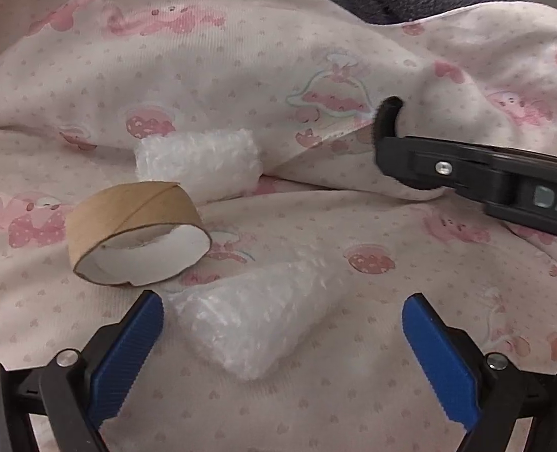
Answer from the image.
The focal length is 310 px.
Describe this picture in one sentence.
A black gripper with blue pads is held over a pale pink patterned cloth on which lie a cardboard ring and two pieces of clear plastic wrapping.
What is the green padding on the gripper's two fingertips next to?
The padding on the fingertips is blue, not green, and the left one is next to a piece of clear plastic wrap.
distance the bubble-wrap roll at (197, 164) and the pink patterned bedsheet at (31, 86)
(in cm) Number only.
12.5
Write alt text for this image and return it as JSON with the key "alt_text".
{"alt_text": "Cardboard ring and two bundles of clear plastic wrap on a pink patterned cloth, seen from a robot gripper"}
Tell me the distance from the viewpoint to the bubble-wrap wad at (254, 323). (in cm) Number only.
9.8
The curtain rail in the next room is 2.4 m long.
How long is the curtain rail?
The curtain rail is 2.4 m long.
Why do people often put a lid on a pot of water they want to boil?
The lid keeps heat in, so the water boils sooner.
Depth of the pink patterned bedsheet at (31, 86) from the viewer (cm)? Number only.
12.9
